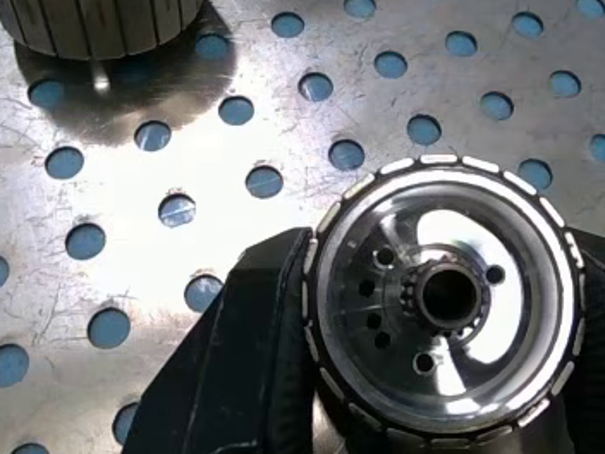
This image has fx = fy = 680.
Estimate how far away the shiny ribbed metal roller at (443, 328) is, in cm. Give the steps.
Physical span ≈ 3.7 cm
Edges: (443, 155), (443, 446)
Span in the image = 446 - 155 = 291 px
Depth = focal length × physical span / span in the image = 680 × 3.7 / 291 = 8.6 cm
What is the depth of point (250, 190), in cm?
11.5
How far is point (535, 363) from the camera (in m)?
0.08
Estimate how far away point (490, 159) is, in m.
0.12
